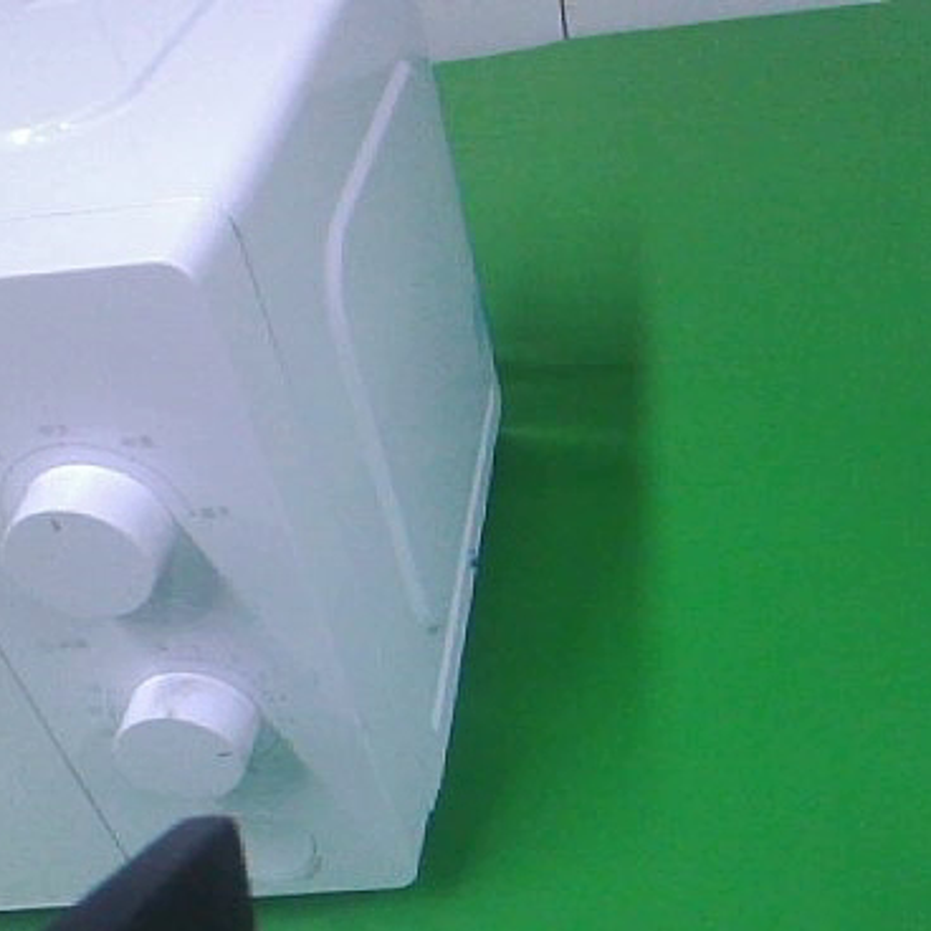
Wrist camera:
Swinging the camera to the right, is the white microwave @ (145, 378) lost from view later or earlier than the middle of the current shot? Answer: earlier
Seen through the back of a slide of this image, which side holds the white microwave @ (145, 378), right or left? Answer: right
